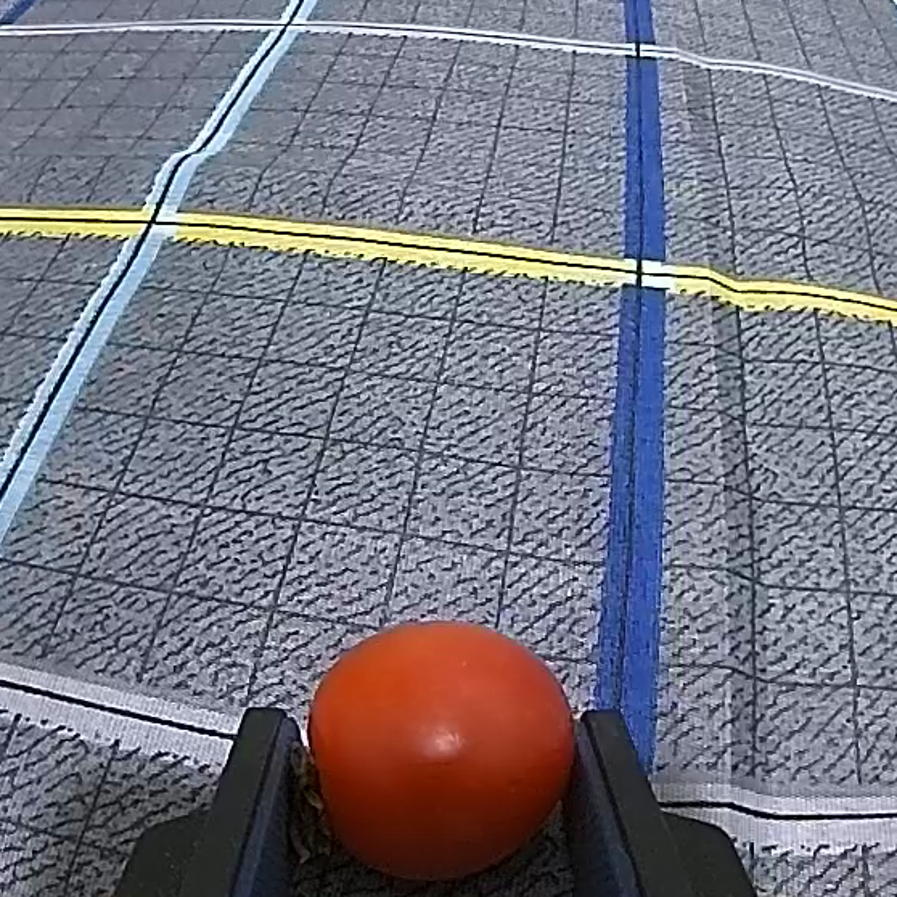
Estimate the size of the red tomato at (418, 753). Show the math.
Real span: about 2.9 cm
Edge pixels: (319, 779), (570, 715)
Apparent span = sqrt((570 - 319)^2 + (779 - 715)^2) = 259 px
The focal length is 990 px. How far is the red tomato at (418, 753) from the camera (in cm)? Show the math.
Depth = focal length * real span / apparent span = 990 * 2.9 / 259 = 11.1 cm
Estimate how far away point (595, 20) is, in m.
0.271
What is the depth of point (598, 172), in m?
0.214
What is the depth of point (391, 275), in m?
0.190
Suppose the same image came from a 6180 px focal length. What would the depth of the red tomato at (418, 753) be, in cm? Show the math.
Depth = focal length * real span / apparent span = 6180 * 2.9 / 259 = 69.2 cm
